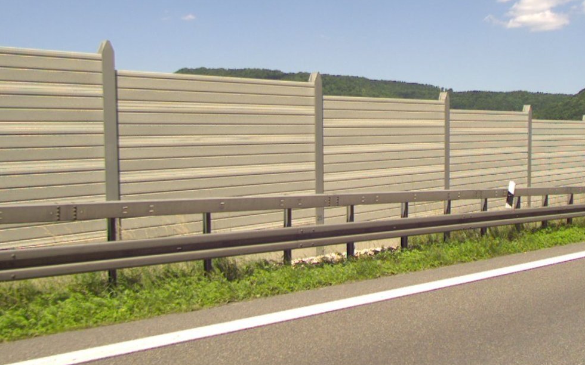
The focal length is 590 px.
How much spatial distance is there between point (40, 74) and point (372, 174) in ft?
21.4

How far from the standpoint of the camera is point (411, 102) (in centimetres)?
1277

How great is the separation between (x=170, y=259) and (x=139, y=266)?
2.52 feet

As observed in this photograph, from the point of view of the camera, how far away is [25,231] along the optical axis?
7948 mm

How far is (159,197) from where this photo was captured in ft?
24.5

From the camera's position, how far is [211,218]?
31.7 feet

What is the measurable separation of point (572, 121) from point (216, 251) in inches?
563

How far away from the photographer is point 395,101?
12406 millimetres

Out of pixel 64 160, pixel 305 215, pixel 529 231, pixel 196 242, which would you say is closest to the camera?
pixel 196 242

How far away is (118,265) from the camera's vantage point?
6800 millimetres

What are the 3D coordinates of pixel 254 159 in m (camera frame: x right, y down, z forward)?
(-0.64, -0.38, 10.17)

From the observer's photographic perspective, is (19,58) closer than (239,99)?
Yes

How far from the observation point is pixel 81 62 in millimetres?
8253

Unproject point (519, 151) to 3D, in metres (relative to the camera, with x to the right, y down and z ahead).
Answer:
(6.17, -0.82, 15.83)

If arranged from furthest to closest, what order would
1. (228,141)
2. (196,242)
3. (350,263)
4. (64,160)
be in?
(228,141) > (350,263) > (64,160) > (196,242)

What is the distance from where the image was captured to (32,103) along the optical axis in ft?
26.0

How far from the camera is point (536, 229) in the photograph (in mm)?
12946

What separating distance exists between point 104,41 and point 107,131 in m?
1.23

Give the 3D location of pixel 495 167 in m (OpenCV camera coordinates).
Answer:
(5.20, -0.38, 15.01)

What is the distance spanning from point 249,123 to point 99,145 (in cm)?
258

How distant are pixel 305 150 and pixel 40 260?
558cm

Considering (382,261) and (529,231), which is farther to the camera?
(529,231)

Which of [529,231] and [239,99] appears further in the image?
[529,231]
